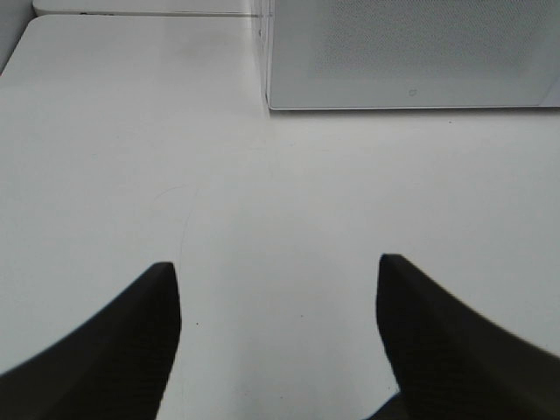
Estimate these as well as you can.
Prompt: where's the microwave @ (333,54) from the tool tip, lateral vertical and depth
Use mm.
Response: Right 65 millimeters, then up 44 millimeters, then forward 382 millimeters.

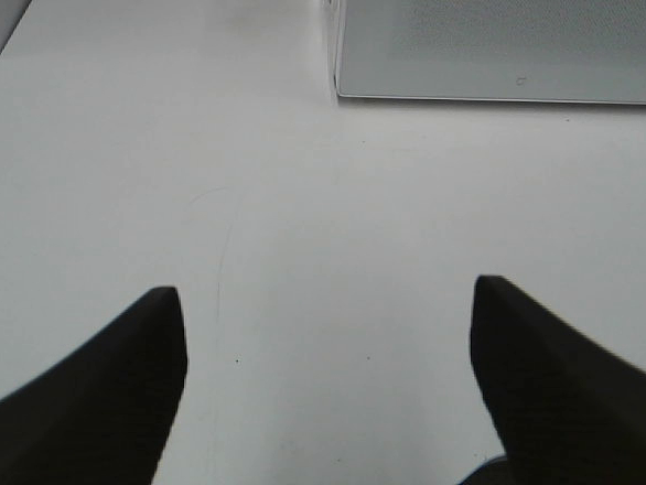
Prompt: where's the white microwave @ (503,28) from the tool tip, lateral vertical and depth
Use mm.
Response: Right 147 millimeters, then up 42 millimeters, then forward 361 millimeters.

